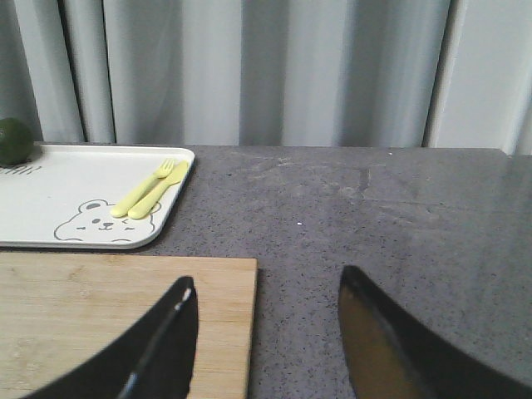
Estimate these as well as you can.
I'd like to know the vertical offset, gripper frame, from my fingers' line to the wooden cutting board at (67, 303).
147 mm down
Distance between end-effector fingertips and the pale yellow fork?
430 mm
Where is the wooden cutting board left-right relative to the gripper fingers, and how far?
174 mm to the left
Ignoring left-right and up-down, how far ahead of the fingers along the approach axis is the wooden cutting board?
201 mm
